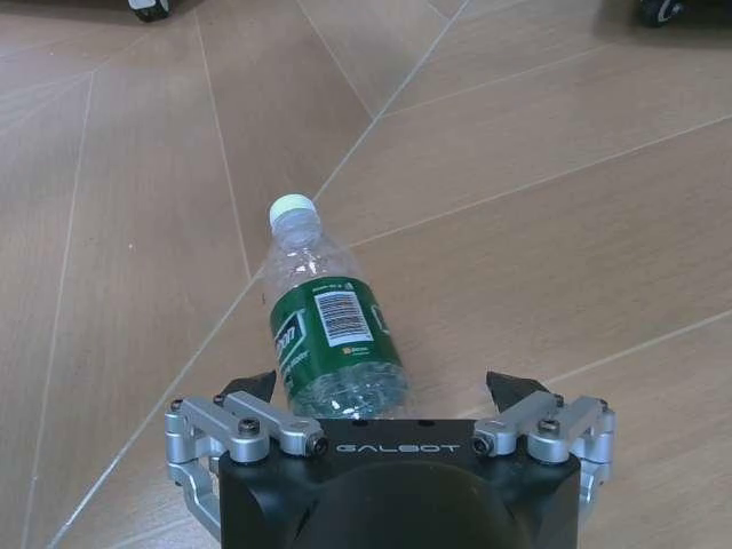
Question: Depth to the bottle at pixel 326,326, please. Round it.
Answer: 21 centimeters

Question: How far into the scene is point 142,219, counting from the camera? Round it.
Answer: 37 centimeters

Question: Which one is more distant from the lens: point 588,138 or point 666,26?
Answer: point 666,26

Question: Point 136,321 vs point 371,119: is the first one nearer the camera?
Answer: yes

